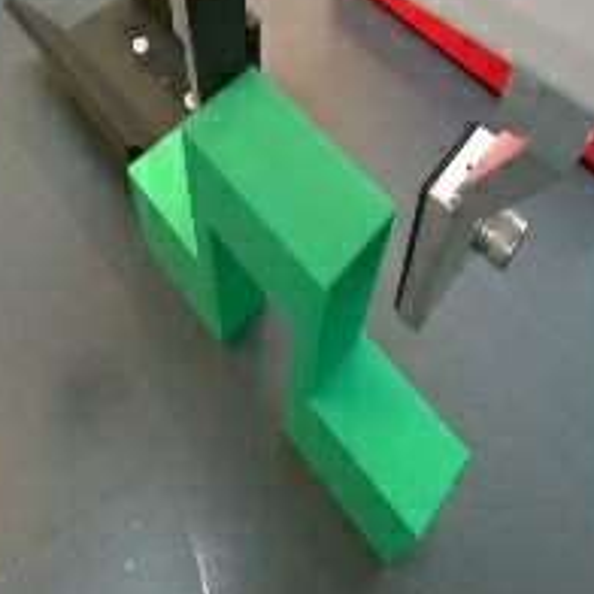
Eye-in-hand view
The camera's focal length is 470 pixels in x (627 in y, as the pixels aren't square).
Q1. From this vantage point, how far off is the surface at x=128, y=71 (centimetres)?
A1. 28.4 centimetres.

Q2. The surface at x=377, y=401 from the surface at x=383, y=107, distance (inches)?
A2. 6.7 inches.

